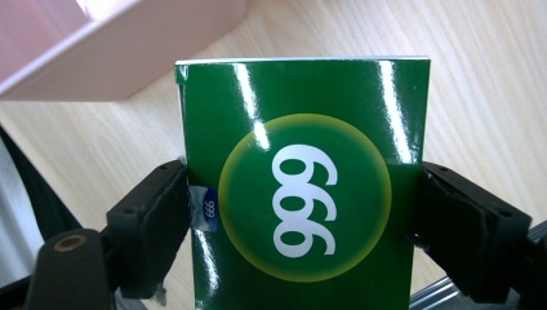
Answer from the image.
Depth reading at the box seen at [303, 187]?
Answer:
3 inches
how far away is the pink case seen at [123, 44] from the camera in this shot
Answer:
6 inches
distance from camera to the surface at [530, 48]?
Answer:
10 inches
how far away is the pink case seen at [123, 44] from the box seen at [303, 187]
Answer:
5 inches
How far away does the surface at [58, 51] sit from the point where this was shot?
Answer:
5 inches
Who's closer to the camera, the surface at [146, 258] or the surface at [437, 107]?
Answer:
The surface at [146, 258]
The surface at [422, 14] — depth?
Answer:
9 inches
What's the depth to the surface at [468, 110]?
Answer:
10 inches
